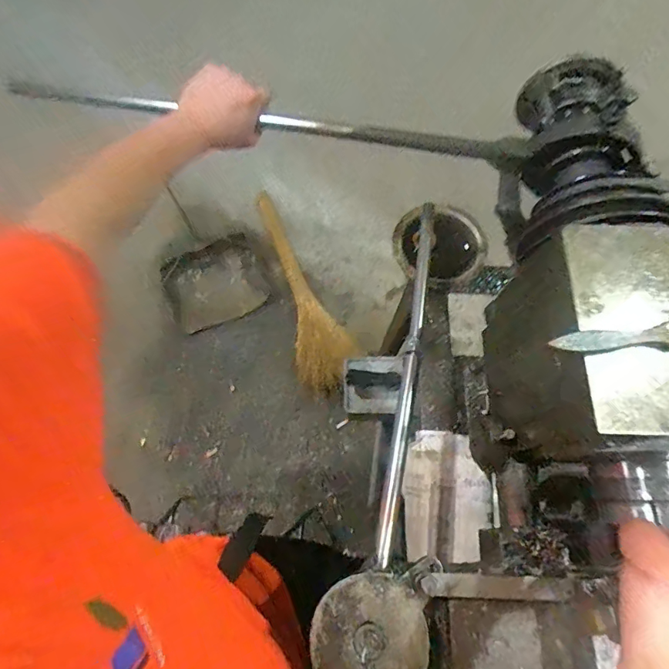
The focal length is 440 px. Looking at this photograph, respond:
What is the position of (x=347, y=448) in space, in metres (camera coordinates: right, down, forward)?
(0.037, 0.337, 1.304)

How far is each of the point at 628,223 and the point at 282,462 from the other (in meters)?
1.118

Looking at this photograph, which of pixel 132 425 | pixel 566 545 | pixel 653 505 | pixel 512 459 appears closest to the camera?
pixel 653 505

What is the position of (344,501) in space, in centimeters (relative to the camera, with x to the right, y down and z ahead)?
(2.9, 47.0, 124.7)

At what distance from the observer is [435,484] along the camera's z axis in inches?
22.96

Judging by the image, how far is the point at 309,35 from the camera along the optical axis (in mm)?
692

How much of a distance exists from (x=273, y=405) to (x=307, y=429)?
0.421ft

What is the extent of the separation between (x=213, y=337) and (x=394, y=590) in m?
1.146

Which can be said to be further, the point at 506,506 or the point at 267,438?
the point at 267,438

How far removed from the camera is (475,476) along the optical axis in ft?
1.837

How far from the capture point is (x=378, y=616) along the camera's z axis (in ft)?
1.262

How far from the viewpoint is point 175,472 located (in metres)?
1.248

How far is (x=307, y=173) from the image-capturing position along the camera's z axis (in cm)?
147.1

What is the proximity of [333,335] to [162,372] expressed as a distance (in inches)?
20.78

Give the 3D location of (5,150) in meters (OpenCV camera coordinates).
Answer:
(-0.371, -0.208, 0.500)

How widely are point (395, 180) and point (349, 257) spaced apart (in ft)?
1.003

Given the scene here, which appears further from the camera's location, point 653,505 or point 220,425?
point 220,425

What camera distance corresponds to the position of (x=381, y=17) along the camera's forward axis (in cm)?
70.7

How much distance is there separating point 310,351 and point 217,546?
84.9 cm

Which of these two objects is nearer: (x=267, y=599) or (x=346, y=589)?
(x=346, y=589)

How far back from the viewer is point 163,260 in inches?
54.28

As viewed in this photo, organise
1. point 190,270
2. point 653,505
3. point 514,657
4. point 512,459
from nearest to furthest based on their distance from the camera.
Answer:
point 653,505, point 514,657, point 512,459, point 190,270

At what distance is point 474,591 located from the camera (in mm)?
388
